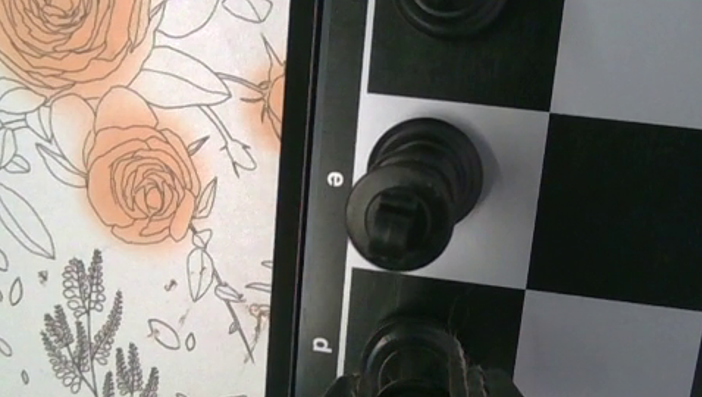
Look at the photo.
Compared with pixel column 450, row 316, is pixel column 87, row 30 closer to the camera? no
Compared with pixel column 391, row 259, is pixel column 90, row 350 closer to the camera? no
How much distance separates the camera from pixel column 498, row 349? 115 mm
Not the pixel distance, the real one: how far is pixel column 613, row 159 from pixel column 90, row 350? 122 mm
